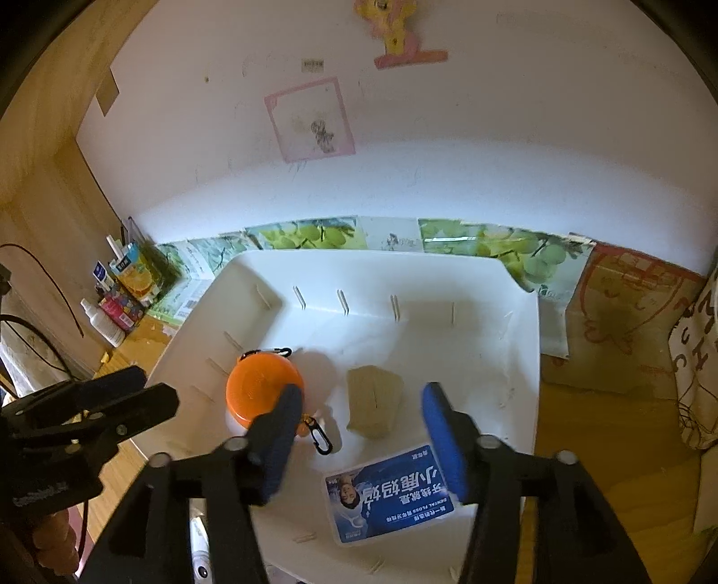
<question>Depth-wise, which is further back, the spot at x=311, y=475 or the spot at x=366, y=502?</question>
<answer>The spot at x=311, y=475.</answer>
<question>Would the spot at x=529, y=511 be farther from the viewpoint than the spot at x=401, y=404?</question>
<answer>No.</answer>
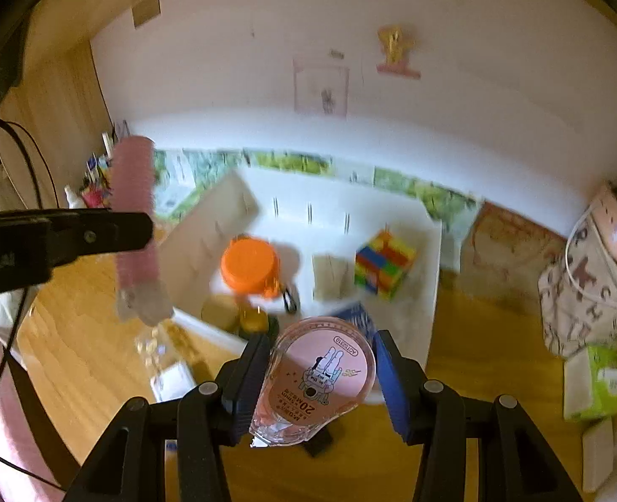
<question>Depth-wise, which is further back, the spot at x=157, y=317 or the spot at x=341, y=230?</question>
<answer>The spot at x=341, y=230.</answer>
<question>Would the spot at x=490, y=186 be farther from the viewpoint than the spot at x=209, y=103?</question>
<answer>No.</answer>
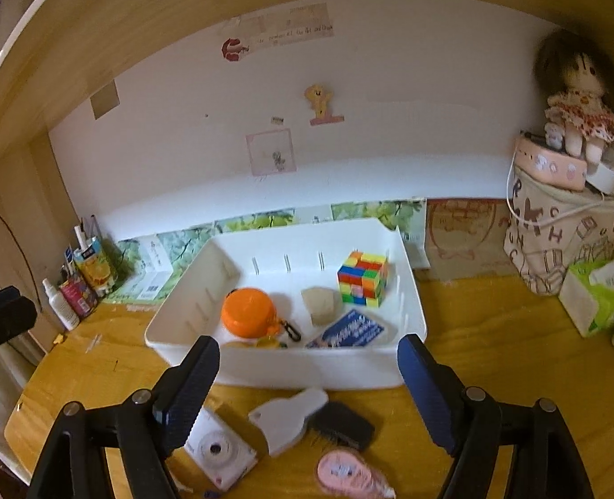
<question>Depth-wise, which is further back, the spot at x=402, y=311 or the spot at x=433, y=419?</question>
<answer>The spot at x=402, y=311.</answer>
<question>Would the spot at x=116, y=412 be farther from the viewpoint than the spot at x=144, y=162?</question>
<answer>No.</answer>
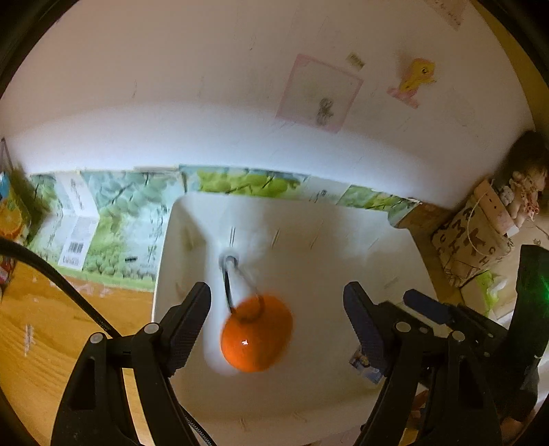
<question>Depth-wise, which is further back, the spot at x=339, y=291 or the spot at x=176, y=315?</question>
<answer>The spot at x=339, y=291.</answer>
<question>Would the spot at x=137, y=155 be farther from the viewpoint than the spot at x=328, y=191?</question>
<answer>No.</answer>
